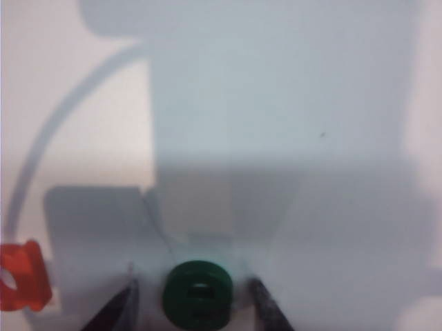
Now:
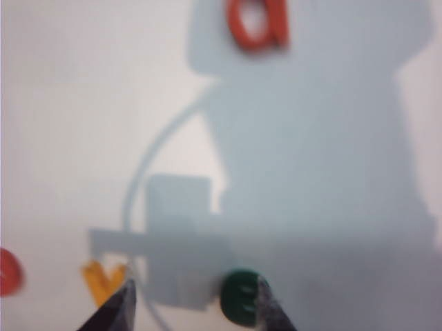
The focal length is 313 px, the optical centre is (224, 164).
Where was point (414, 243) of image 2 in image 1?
out of view
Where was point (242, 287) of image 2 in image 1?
moved
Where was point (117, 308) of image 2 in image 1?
on the gripper
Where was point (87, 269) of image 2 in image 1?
out of view
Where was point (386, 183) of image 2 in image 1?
out of view
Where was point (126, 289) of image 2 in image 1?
on the gripper
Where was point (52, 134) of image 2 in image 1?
out of view
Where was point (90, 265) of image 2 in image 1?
out of view
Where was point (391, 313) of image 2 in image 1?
out of view
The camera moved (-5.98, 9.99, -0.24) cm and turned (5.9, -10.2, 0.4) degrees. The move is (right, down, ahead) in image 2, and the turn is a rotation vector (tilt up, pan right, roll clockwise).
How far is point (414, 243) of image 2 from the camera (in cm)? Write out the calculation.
Match in image 1: out of view, so can't triangulate
Estimated depth: about 12.0 cm
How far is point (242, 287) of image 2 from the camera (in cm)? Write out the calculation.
Match in image 1: it moved, so can't triangulate
Estimated depth: about 13.4 cm
